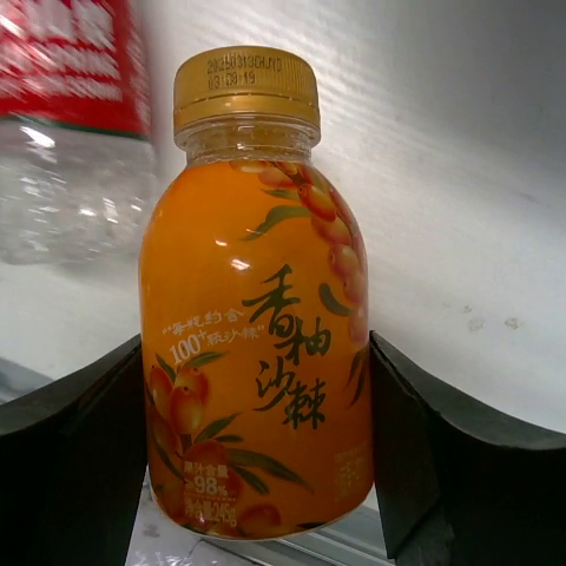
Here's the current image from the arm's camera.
Question: Moving the red-label bottle at pixel (37, 118) away from the photo's centre by pulling: which side is the puller on, right or left?
Answer: left

Question: Would the test x < width / 2 evaluate to true for the red-label bottle at pixel (37, 118)?
Answer: yes

Question: Viewed upside down, would the gold-capped orange bottle at pixel (261, 355) look higher in the photo than the red-label bottle at pixel (37, 118)?
Answer: yes

